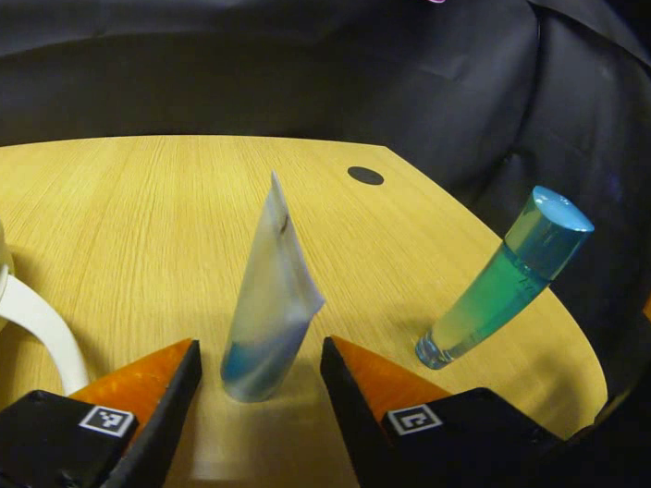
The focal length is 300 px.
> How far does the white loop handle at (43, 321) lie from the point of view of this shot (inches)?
approx. 3.5 inches
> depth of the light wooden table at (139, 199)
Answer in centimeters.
approx. 23.6 centimeters
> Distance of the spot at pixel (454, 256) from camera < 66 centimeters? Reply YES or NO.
YES
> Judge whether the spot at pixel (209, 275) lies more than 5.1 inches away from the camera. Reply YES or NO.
YES
